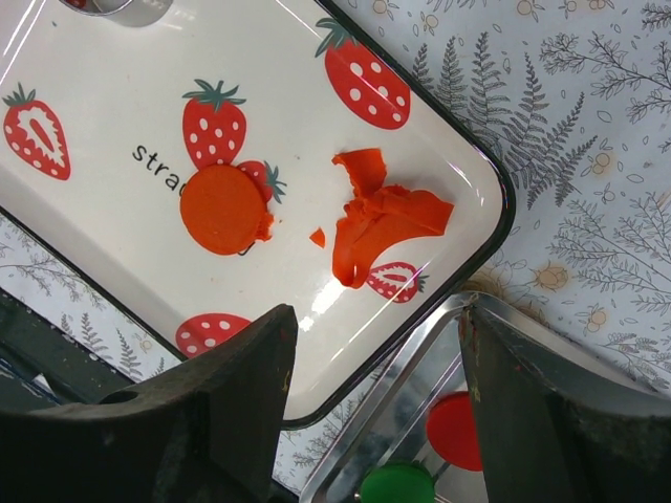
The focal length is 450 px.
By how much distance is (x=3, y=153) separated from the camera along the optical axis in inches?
14.18

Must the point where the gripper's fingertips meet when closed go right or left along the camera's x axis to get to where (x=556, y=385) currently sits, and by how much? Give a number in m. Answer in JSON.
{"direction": "right", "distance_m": 0.025}

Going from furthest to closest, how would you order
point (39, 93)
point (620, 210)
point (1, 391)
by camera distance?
point (1, 391)
point (39, 93)
point (620, 210)

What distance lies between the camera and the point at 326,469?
1.242 feet

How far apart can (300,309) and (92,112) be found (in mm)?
203

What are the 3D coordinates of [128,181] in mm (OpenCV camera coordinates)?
(-149, -51, 346)

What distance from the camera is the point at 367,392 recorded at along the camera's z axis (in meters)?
0.353

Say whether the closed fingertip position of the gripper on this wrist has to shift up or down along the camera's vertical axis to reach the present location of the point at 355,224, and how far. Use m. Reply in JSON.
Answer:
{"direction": "up", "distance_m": 0.038}

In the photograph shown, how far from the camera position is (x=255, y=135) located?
1.041 feet

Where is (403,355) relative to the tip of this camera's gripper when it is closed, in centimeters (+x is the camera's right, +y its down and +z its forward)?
(3.7, 5.7, 18.4)

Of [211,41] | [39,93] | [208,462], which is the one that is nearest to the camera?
[208,462]

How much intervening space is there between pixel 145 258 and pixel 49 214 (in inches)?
3.16

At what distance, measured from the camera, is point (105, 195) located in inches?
13.86

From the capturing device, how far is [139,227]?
35.3cm

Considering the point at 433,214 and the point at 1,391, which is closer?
the point at 433,214

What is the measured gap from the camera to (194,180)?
331mm

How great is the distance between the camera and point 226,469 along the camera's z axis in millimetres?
86

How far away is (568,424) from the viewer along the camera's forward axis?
60 mm

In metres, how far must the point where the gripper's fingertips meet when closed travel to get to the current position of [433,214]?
0.153

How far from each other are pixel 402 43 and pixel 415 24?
1.4cm

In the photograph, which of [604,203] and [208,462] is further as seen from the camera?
[604,203]

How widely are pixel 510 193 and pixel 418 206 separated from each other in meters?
0.058

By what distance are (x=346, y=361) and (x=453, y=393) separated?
86 millimetres

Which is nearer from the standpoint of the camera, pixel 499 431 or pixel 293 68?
pixel 499 431

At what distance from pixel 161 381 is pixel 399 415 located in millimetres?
296

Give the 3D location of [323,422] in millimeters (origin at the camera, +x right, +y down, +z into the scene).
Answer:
(-9, 139, 368)

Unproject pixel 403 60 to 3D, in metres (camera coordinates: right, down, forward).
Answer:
(0.044, -0.122, 0.287)
